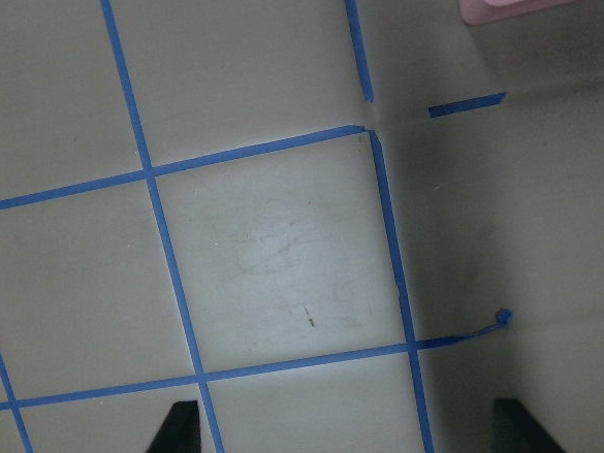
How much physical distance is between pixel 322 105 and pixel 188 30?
154 mm

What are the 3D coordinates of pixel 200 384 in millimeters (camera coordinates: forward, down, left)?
(549, 181, 116)

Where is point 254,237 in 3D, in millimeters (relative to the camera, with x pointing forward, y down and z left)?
(513, 12, 51)

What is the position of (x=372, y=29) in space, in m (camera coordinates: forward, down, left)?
(0.465, -0.191, -0.068)

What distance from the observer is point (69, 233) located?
1.758 feet

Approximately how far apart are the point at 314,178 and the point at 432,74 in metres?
0.15

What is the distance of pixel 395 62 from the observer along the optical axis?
0.47 metres

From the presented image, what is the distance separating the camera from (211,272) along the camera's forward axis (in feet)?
1.72

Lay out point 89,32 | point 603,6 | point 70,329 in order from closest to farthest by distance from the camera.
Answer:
point 603,6 → point 89,32 → point 70,329

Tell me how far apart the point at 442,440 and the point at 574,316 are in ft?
0.64

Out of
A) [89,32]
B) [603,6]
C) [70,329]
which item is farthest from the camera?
[70,329]

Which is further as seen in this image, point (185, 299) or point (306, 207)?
point (185, 299)

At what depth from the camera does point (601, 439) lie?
1.657 ft

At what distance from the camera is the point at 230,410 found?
55.0 cm

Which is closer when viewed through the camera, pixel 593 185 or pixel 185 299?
pixel 593 185

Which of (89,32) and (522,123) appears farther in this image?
(89,32)

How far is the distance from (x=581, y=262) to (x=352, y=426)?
0.986ft

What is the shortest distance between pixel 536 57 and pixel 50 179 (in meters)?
0.51

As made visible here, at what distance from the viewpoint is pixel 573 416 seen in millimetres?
505

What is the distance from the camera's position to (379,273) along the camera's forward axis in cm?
50.4

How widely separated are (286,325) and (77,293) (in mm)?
240

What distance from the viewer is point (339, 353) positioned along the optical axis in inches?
20.61

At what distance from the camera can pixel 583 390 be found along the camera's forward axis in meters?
0.50
